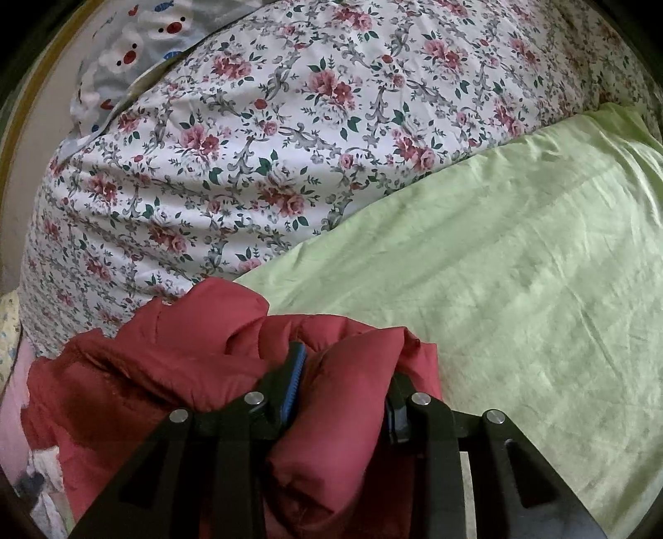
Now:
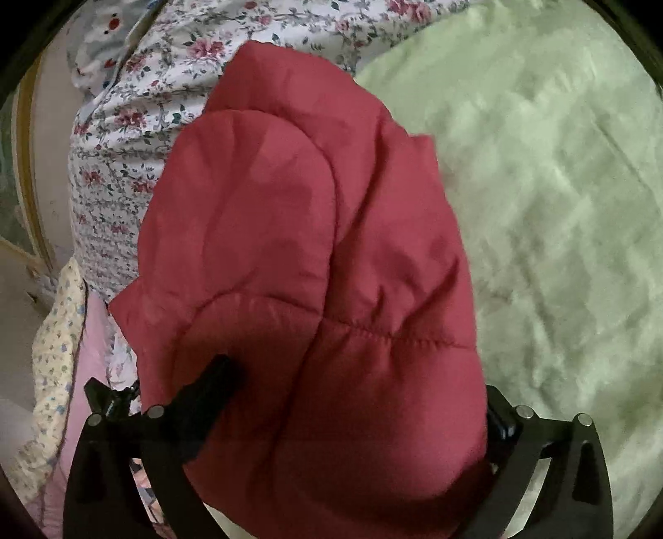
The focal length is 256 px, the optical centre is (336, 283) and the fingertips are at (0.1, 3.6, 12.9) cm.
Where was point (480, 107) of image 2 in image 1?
[477, 297]
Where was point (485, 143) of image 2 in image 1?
[479, 344]
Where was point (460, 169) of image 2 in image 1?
[453, 375]
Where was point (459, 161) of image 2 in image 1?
[452, 365]
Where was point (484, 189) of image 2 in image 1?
[473, 397]
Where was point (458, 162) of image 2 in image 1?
[451, 365]
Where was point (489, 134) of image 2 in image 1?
[484, 332]
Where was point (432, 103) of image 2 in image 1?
[429, 285]
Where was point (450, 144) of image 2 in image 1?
[445, 342]
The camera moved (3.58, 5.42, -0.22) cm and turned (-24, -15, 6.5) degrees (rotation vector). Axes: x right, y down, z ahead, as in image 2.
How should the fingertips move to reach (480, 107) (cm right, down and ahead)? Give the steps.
Same point in image 1: (477, 297)
Lens distortion: too large to triangulate
Estimated depth ≈ 11.6 cm
Right of the camera ≈ 9.3 cm
Down from the camera ≈ -11.4 cm
From the fingertips = (right, down, depth) - fingertips = (9.3, -11.4, 11.6) - (0.1, 3.6, 12.9) = (9.2, -15.0, -1.3) cm
Would closing now pinch that exact spot? no
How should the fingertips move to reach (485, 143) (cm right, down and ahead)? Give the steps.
Same point in image 1: (479, 344)
Lens distortion: too large to triangulate
Estimated depth ≈ 11.4 cm
Right of the camera ≈ 8.7 cm
Down from the camera ≈ -8.2 cm
From the fingertips = (right, down, depth) - fingertips = (8.7, -8.2, 11.4) - (0.1, 3.6, 12.9) = (8.6, -11.8, -1.5) cm
Would closing now pinch that exact spot? no
